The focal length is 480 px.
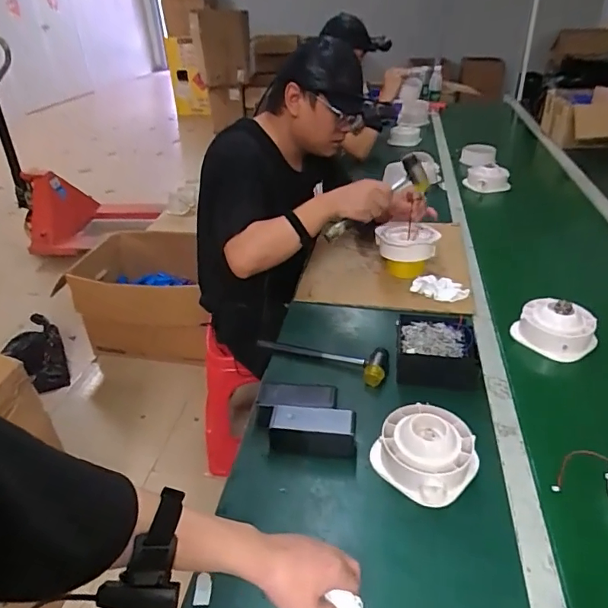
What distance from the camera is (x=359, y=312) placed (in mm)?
1028

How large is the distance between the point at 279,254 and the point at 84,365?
1389mm

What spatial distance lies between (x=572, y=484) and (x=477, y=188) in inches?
40.75

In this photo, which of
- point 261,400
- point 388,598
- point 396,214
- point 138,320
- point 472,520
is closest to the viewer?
point 388,598

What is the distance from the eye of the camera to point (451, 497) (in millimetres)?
667

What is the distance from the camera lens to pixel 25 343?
1973 mm

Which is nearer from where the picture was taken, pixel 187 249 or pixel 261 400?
pixel 261 400

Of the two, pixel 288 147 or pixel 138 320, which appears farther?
pixel 138 320

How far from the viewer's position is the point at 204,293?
1.360 metres

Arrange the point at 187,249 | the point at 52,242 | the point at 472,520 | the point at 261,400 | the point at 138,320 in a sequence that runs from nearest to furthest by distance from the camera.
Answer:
the point at 472,520 → the point at 261,400 → the point at 138,320 → the point at 187,249 → the point at 52,242

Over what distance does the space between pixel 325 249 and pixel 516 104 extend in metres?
1.808

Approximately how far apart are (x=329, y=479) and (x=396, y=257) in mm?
548

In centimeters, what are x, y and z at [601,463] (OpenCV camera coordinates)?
(42.5, 22.8, 68.4)

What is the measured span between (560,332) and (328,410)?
474mm

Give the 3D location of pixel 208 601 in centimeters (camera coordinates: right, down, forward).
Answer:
(-11.3, 35.2, 56.7)

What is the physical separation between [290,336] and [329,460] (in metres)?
0.374

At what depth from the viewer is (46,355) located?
196.5cm

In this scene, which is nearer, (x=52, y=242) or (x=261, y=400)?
(x=261, y=400)

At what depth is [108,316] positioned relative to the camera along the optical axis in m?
1.824

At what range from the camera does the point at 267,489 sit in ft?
2.247

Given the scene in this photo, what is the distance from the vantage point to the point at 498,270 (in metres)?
1.744

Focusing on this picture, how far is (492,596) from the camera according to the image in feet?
1.837

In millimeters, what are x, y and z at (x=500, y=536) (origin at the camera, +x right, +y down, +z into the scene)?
(253, 299, 617)
